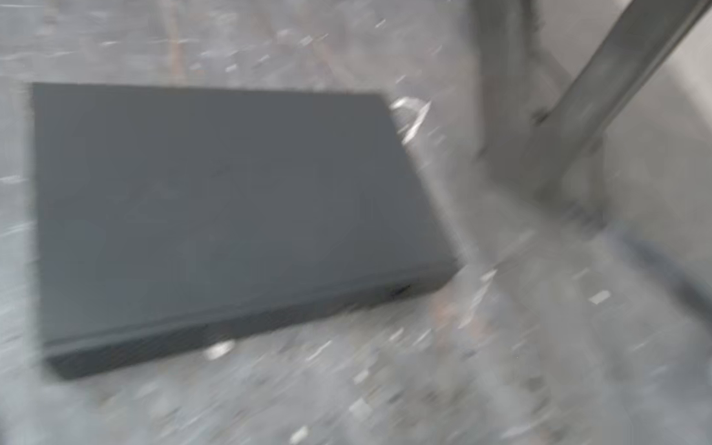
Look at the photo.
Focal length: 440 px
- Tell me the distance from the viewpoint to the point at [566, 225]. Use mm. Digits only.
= 283
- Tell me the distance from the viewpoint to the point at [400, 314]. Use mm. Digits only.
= 203
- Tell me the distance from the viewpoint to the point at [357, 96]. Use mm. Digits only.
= 236
